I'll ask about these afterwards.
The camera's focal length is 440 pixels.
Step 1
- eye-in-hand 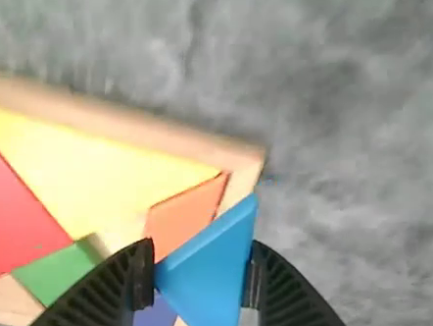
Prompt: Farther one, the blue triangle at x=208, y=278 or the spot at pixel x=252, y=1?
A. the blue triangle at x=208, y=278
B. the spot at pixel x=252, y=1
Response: B.

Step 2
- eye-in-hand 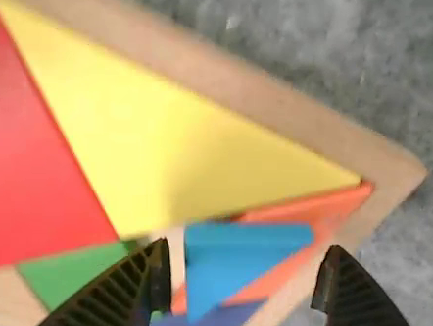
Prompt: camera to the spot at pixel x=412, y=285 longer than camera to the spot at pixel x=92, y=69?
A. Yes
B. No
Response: A.

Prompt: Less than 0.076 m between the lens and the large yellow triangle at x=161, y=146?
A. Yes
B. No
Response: B.

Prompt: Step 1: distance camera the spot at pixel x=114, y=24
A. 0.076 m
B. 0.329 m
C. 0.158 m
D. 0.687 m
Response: C.

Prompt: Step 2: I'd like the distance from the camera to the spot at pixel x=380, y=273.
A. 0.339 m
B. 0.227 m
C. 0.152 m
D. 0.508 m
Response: C.

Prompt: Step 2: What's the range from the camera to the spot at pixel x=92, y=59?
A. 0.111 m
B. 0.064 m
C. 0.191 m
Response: A.

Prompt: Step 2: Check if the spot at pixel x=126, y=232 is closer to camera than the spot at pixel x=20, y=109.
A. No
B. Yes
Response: A.

